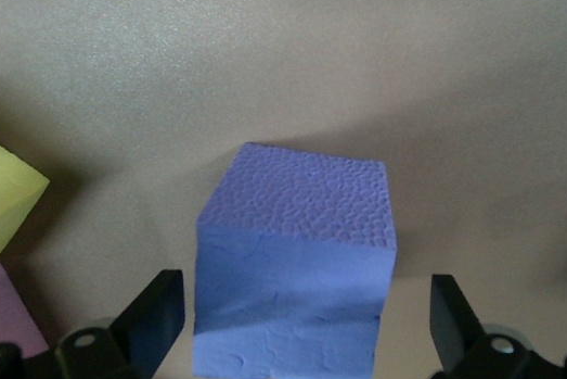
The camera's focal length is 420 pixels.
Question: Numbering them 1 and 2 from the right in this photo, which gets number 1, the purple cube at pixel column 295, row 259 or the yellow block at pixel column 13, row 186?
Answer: The purple cube

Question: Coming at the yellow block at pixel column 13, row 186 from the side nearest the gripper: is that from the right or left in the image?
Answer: Right

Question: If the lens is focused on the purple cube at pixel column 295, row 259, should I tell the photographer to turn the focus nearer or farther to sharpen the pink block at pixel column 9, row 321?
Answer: Farther

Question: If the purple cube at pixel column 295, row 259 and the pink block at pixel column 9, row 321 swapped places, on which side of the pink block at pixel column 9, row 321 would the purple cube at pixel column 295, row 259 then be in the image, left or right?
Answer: Left

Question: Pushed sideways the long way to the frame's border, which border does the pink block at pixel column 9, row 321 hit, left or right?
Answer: Right

